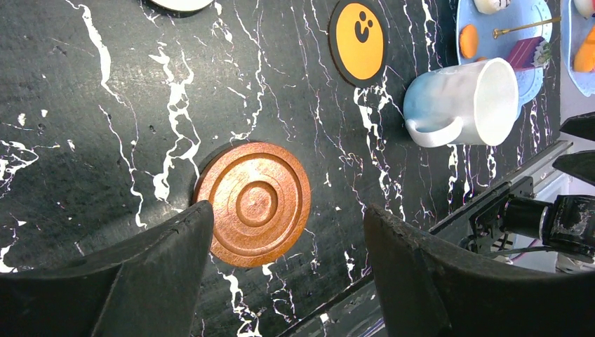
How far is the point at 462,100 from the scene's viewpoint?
0.962 ft

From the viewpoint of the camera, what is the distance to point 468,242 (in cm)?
48.0

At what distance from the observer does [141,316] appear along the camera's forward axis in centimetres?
7.8

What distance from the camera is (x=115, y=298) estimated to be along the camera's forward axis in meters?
0.067

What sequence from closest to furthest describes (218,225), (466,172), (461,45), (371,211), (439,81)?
(371,211) → (218,225) → (439,81) → (461,45) → (466,172)

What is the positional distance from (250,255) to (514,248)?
0.527 meters

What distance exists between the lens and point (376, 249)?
0.409 ft

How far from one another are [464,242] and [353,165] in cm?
27.6

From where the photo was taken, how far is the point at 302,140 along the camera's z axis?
294 millimetres

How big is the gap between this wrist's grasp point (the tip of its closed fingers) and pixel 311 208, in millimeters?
161

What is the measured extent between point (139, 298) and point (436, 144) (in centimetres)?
28.5

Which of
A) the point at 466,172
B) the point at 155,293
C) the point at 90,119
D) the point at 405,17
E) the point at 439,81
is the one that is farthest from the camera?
the point at 466,172

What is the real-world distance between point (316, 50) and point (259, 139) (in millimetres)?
103

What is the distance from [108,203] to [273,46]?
18.3cm

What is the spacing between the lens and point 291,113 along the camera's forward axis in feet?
0.931

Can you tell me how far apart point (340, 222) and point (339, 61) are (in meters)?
0.168

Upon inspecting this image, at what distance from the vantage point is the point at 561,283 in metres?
0.043

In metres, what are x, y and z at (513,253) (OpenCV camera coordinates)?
(0.388, 0.143, 0.525)

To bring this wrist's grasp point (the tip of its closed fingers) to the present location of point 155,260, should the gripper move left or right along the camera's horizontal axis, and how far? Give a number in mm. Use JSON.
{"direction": "left", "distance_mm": 37}

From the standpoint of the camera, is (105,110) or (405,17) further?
(405,17)

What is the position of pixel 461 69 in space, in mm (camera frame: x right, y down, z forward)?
(172, -103, 306)

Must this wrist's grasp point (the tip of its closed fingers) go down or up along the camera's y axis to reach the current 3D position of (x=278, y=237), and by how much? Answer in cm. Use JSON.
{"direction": "down", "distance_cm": 4.3}

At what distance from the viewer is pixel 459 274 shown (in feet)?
0.212

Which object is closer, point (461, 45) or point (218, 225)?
point (218, 225)

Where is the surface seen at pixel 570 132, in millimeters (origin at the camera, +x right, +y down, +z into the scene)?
(236, -33, 254)

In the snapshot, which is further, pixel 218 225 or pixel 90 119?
pixel 218 225

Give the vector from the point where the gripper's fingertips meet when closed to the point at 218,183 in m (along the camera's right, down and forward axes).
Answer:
(-0.057, -0.008, 0.094)
